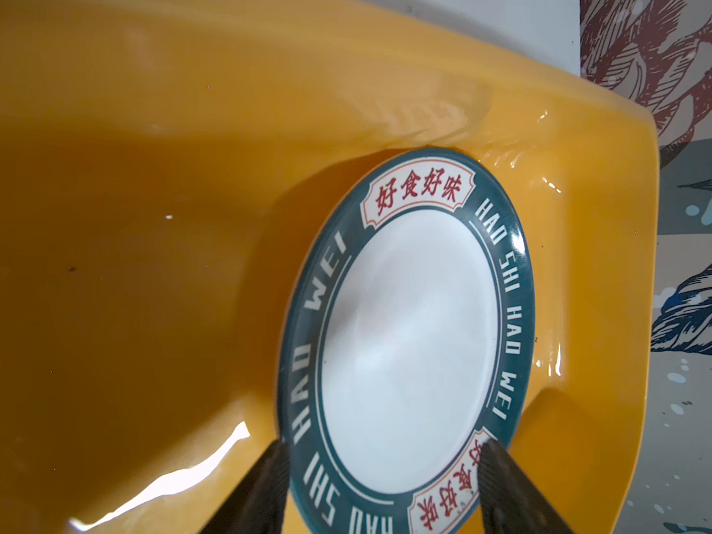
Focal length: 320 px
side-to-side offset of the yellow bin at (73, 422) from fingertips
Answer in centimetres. 8 to the left
